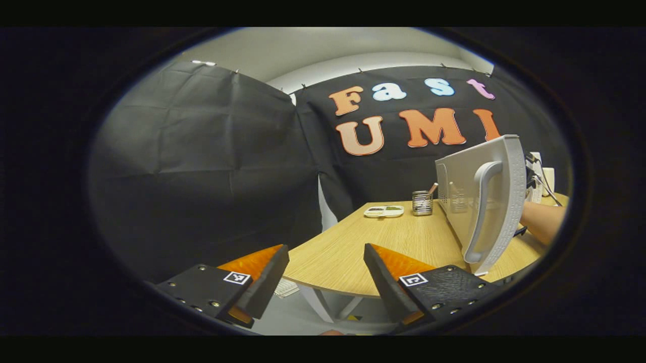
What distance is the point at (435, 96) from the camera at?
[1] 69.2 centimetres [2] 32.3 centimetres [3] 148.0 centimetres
[1] 69.2 centimetres
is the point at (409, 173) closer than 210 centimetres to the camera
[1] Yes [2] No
[1] Yes
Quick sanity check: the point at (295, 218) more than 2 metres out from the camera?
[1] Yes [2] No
[2] No
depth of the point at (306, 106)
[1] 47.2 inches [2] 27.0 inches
[1] 47.2 inches
